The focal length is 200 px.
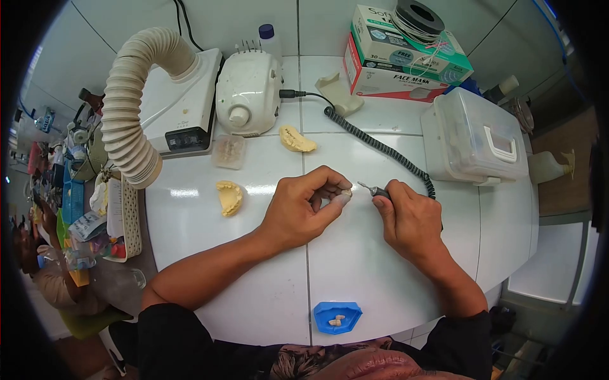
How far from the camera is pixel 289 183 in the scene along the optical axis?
23.6 cm

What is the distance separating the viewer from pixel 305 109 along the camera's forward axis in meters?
0.34

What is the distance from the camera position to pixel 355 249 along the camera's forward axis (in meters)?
0.30

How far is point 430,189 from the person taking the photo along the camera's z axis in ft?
1.01

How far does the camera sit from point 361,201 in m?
0.32

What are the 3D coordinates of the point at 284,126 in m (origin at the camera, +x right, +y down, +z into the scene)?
(-0.037, -0.097, 0.316)

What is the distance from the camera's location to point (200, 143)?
0.891 feet

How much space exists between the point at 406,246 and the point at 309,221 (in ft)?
0.47

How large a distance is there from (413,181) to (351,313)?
0.26m

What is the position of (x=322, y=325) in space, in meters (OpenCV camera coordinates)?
(0.028, 0.250, 0.277)

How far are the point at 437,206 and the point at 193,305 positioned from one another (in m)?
0.41

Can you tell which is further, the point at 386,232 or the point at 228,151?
the point at 228,151

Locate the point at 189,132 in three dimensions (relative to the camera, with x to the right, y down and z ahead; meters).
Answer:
(-0.185, -0.082, 0.260)

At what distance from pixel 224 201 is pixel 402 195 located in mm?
275

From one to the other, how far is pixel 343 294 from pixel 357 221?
13.1 centimetres

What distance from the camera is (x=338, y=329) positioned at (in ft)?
0.90

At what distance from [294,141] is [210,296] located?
0.29 metres

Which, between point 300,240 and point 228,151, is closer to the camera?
point 300,240

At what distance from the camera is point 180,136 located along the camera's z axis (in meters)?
0.26

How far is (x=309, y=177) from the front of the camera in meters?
0.24
